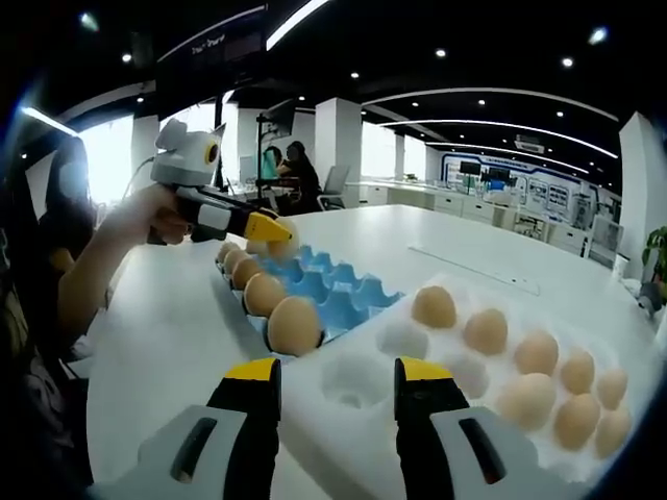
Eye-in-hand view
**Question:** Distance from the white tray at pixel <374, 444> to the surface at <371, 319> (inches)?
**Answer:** It's about 4.1 in.

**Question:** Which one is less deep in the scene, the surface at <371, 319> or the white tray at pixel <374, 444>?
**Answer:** The white tray at pixel <374, 444> is in front.

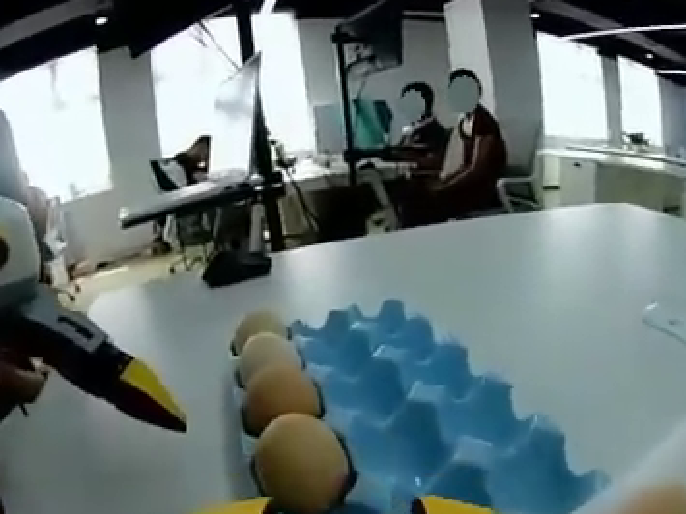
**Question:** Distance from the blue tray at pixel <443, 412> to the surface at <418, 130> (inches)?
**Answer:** It's about 98.5 in.

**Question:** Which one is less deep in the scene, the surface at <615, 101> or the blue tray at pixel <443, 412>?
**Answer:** The blue tray at pixel <443, 412> is in front.

